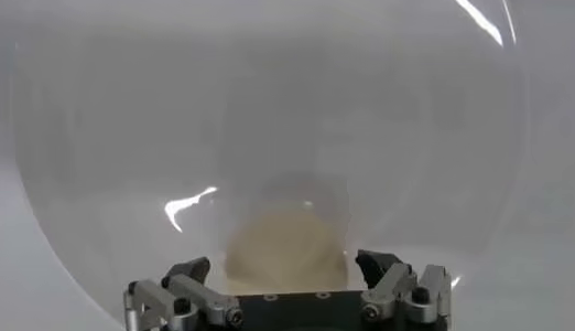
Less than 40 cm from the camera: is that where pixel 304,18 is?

Yes

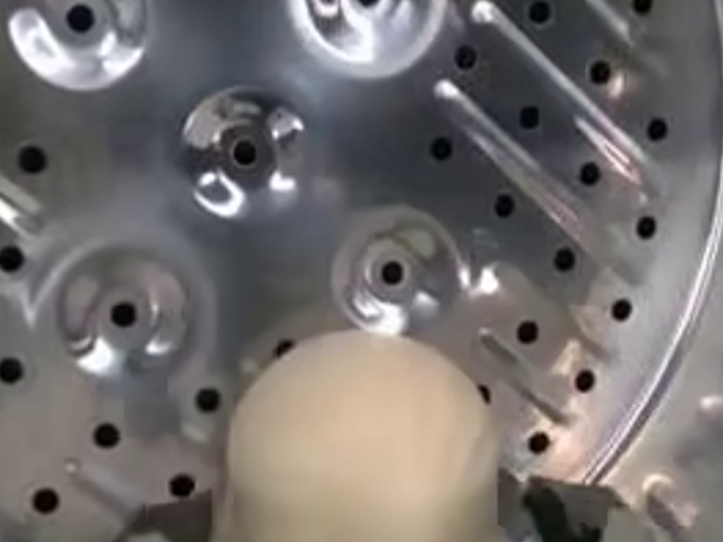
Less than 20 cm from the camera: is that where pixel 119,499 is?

No

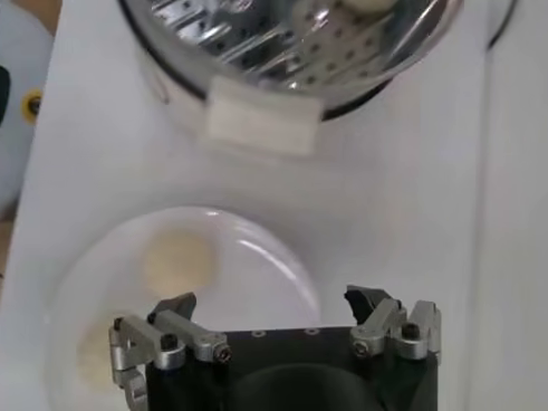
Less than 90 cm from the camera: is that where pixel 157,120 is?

Yes

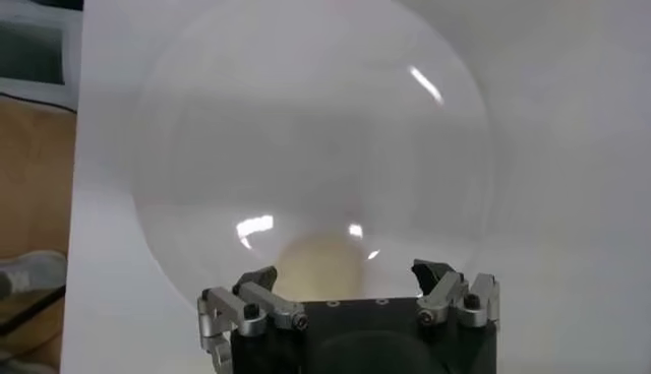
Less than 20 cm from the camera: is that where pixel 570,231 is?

No

